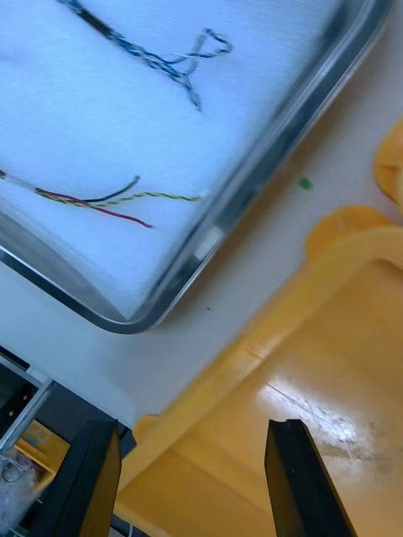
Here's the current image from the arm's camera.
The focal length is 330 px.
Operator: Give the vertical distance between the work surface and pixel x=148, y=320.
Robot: 3.4 cm
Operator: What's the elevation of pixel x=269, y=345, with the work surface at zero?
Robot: 6.8 cm
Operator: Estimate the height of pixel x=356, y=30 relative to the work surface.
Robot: 3.3 cm
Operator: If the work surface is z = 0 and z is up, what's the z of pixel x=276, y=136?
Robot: 3.2 cm
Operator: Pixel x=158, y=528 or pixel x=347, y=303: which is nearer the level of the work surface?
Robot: pixel x=347, y=303
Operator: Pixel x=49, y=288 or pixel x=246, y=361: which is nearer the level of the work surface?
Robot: pixel x=49, y=288
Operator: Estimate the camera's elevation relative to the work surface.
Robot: 21.0 cm
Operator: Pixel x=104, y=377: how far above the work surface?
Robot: 0.0 cm
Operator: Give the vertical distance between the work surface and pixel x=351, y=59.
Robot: 3.5 cm
